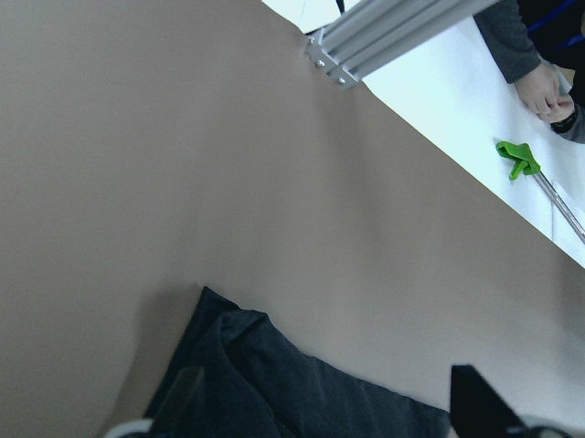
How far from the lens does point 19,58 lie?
274 millimetres

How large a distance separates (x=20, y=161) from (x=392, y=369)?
375mm

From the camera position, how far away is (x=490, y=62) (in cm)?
97.6

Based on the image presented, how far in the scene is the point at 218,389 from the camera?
11.71 inches

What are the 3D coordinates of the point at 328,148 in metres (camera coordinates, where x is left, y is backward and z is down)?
(-0.038, -0.449, -0.077)

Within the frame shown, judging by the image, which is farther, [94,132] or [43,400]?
[94,132]

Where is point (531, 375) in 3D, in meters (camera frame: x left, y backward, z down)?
(-0.356, -0.633, 0.230)

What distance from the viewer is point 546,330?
708mm

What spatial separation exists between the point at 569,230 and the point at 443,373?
2.931ft

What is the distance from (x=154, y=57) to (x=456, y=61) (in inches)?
26.54

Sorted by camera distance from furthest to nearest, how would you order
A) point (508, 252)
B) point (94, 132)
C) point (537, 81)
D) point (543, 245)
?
point (537, 81) > point (543, 245) > point (508, 252) > point (94, 132)

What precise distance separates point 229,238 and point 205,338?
0.083m

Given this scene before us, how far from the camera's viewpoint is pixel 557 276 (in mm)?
802

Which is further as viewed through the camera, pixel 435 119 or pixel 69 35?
pixel 435 119

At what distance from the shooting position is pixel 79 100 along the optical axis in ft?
0.961

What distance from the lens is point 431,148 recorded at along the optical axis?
597 mm

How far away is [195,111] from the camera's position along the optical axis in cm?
35.2

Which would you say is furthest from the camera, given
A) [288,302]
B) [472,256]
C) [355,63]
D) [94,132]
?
[472,256]

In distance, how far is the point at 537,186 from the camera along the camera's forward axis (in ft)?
3.387

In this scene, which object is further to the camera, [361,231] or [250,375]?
[361,231]

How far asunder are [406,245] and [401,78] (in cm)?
28.1

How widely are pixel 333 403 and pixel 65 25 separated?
14.22 inches

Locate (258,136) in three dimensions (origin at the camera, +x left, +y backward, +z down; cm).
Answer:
(3.2, -39.1, -7.8)
